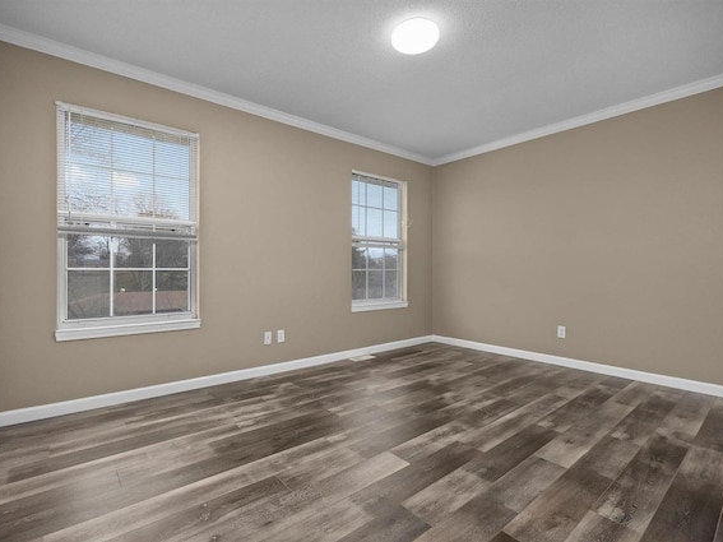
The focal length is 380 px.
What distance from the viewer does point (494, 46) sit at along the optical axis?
8.91 ft

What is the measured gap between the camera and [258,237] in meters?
3.66

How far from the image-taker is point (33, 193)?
101 inches

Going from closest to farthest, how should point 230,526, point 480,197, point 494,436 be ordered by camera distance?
point 230,526 < point 494,436 < point 480,197

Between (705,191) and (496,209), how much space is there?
1931 mm

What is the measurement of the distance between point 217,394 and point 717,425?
363cm

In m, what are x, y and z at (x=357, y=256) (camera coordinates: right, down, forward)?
(-0.05, -0.17, 4.66)

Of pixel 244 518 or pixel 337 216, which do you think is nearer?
pixel 244 518

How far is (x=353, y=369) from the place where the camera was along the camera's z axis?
12.9 feet

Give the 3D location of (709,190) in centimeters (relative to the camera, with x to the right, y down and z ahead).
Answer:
(293, -68, 326)

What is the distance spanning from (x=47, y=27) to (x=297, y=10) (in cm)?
168

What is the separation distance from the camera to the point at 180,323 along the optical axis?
3163 millimetres

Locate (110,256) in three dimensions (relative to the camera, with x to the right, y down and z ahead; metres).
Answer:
(-1.96, -0.11, 2.90)

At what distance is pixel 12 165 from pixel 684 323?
5388mm

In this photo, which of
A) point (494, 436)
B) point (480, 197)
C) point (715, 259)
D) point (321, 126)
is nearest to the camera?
point (494, 436)

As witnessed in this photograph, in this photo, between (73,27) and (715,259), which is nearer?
(73,27)

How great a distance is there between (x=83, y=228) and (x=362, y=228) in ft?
9.34

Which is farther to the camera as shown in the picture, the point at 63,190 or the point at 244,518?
the point at 63,190

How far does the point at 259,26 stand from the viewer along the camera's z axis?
97.7 inches

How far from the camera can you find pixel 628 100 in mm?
3575

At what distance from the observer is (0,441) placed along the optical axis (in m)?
2.22

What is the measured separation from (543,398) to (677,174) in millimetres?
2328

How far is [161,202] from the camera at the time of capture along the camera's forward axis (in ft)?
10.2
